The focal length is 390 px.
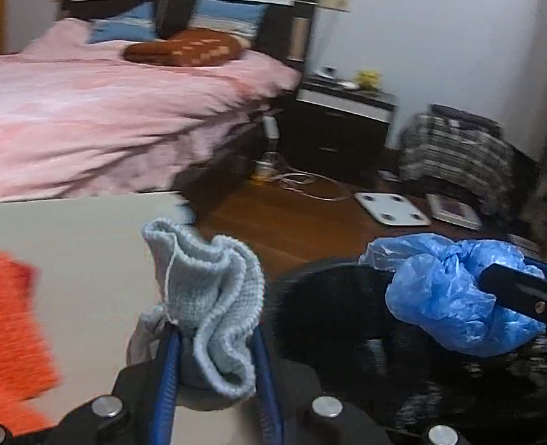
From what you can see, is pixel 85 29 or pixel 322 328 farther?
pixel 85 29

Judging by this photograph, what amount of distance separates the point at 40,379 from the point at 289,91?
6.191 feet

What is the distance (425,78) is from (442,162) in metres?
0.50

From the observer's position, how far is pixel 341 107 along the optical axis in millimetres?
1823

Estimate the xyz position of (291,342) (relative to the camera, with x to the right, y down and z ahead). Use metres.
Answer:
(0.020, 0.121, 0.380)

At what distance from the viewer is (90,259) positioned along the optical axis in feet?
1.20

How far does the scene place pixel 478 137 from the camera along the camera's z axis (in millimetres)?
1769

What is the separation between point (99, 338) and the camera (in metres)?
0.28

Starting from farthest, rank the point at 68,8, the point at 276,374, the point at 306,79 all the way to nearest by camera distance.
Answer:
the point at 68,8 → the point at 306,79 → the point at 276,374

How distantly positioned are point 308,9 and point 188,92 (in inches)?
48.21

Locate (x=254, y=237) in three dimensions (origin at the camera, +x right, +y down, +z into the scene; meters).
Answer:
(-0.070, 0.055, 1.398)

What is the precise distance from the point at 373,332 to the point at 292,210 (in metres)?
1.21

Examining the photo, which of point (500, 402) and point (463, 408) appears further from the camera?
point (463, 408)

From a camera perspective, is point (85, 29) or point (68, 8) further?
point (68, 8)

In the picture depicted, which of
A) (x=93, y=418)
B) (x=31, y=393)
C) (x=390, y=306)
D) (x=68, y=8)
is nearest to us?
(x=93, y=418)

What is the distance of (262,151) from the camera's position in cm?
182.6

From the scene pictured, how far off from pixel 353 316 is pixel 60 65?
5.275 ft

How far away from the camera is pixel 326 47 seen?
2.07m

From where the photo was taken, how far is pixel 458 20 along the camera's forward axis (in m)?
1.76

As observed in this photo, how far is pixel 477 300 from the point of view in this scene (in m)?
0.16

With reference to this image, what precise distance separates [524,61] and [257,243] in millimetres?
1844

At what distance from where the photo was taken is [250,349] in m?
0.10

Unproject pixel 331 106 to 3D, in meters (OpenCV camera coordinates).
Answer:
(0.295, -0.569, 1.840)
